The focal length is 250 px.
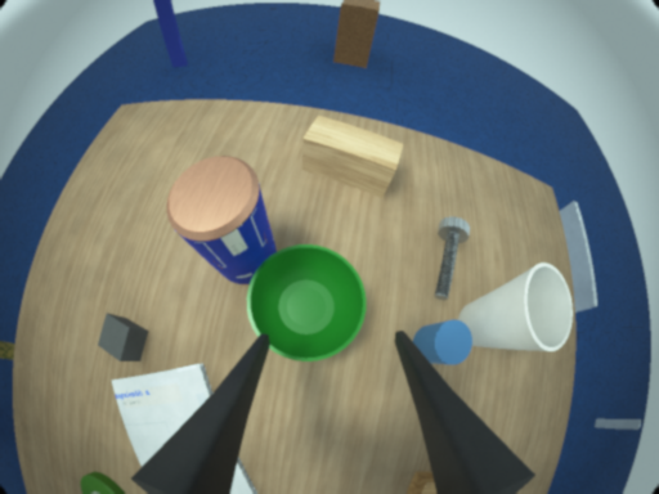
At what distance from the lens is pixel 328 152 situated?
26.2cm

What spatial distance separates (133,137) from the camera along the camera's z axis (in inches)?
12.29

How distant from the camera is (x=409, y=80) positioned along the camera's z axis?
6.083 ft

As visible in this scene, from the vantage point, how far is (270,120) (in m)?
0.337

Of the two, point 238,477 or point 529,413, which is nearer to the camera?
point 238,477

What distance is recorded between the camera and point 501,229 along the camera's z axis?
305 millimetres

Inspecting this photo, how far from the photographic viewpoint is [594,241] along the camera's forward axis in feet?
4.787

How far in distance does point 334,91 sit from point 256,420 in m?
1.974

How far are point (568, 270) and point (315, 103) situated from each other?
1.731 m

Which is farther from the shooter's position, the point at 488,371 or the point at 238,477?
the point at 488,371

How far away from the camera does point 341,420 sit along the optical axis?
0.205 meters

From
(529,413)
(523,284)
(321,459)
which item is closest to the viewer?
(523,284)

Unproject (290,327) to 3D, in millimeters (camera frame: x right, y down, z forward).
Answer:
(-38, 77, 232)

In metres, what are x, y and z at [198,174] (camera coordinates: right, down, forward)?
(-0.088, -0.049, 0.149)

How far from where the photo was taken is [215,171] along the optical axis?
0.496 ft

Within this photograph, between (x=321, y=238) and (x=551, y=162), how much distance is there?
2812mm

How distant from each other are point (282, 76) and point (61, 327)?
6.940ft
